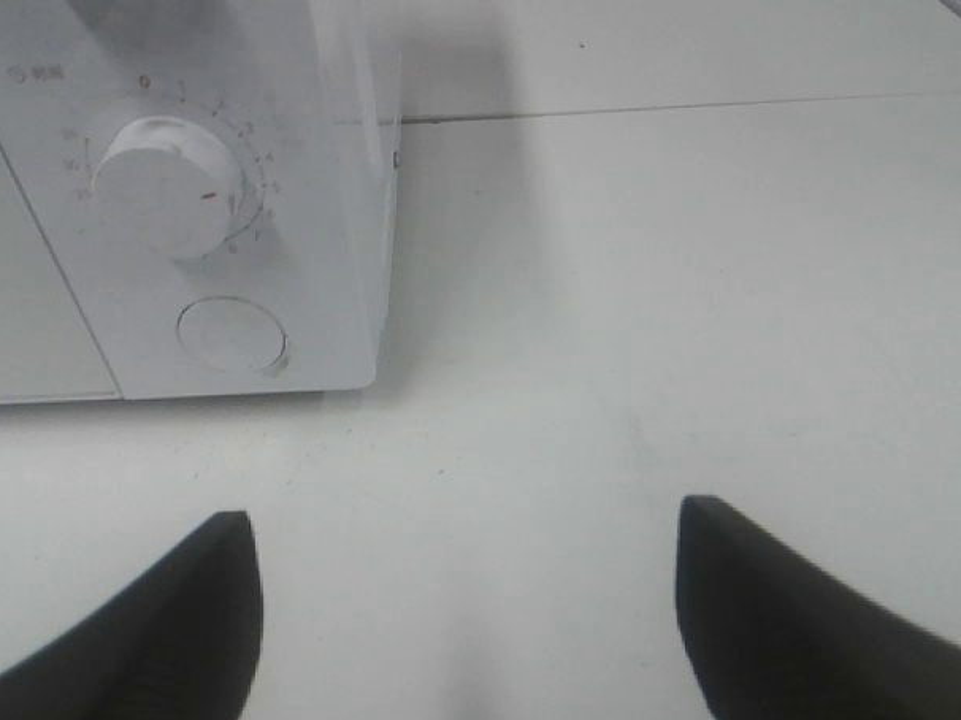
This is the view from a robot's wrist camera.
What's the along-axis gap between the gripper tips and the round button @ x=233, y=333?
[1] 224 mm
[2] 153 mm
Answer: 2
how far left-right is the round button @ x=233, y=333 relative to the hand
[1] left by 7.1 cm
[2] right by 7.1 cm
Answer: 1
